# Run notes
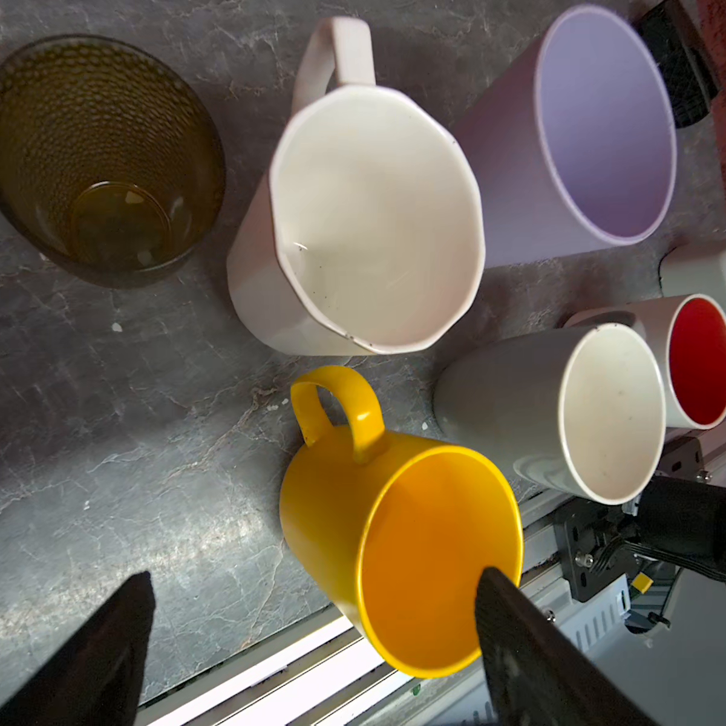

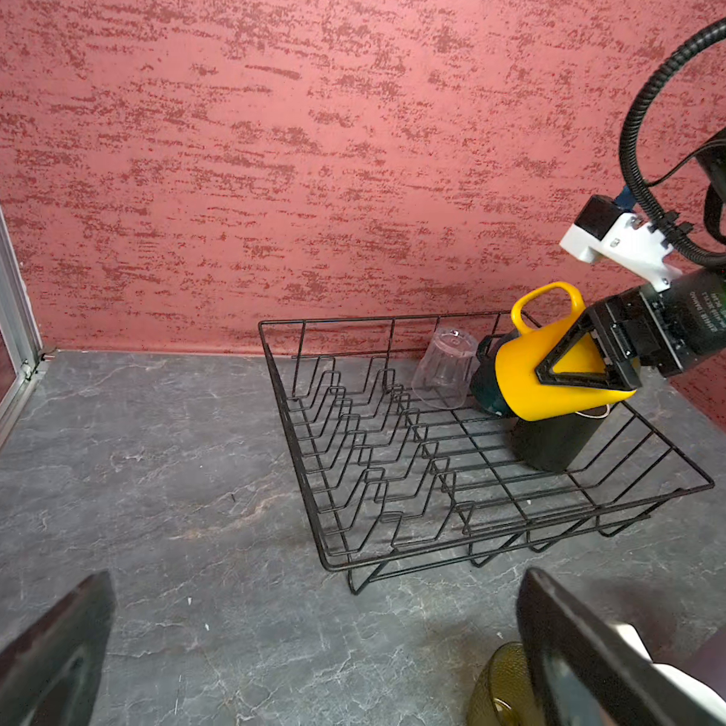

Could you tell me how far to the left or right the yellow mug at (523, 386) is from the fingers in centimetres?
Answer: right by 20.2 cm
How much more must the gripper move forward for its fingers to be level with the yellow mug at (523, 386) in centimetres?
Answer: 27.2 cm
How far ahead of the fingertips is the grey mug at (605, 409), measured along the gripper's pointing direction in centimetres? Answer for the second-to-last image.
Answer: 12.6 cm
